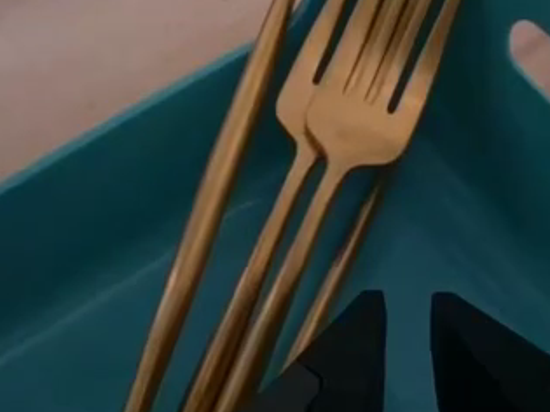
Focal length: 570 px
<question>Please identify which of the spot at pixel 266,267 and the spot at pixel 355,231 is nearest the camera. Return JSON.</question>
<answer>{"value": "spot at pixel 266,267"}</answer>
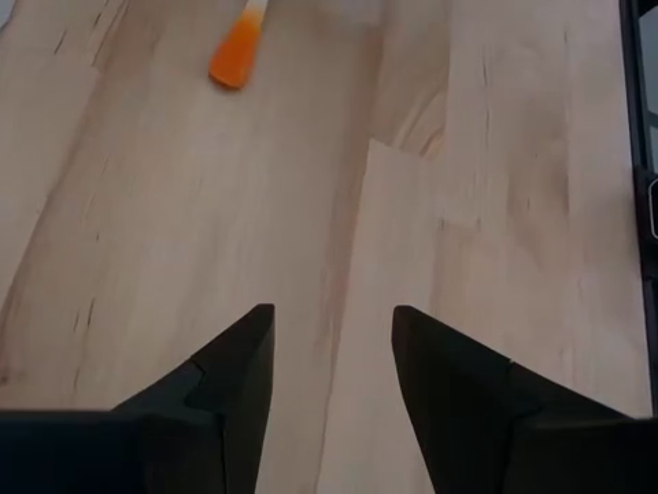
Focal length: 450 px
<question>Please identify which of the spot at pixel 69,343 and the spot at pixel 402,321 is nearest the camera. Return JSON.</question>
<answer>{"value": "spot at pixel 402,321"}</answer>
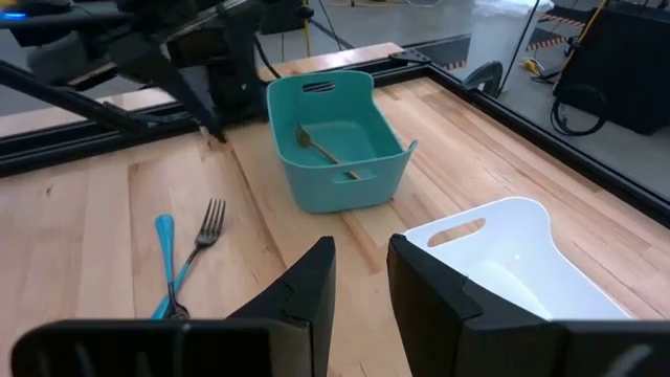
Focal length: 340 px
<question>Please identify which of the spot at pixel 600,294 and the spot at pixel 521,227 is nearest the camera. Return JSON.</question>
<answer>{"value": "spot at pixel 600,294"}</answer>
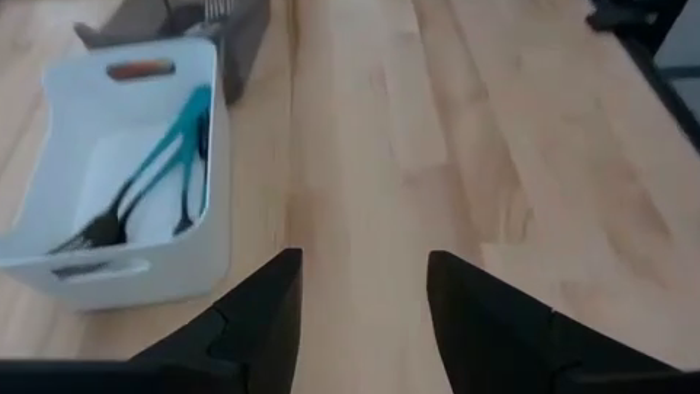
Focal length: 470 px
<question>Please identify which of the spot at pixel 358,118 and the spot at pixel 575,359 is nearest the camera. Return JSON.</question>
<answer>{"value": "spot at pixel 575,359"}</answer>
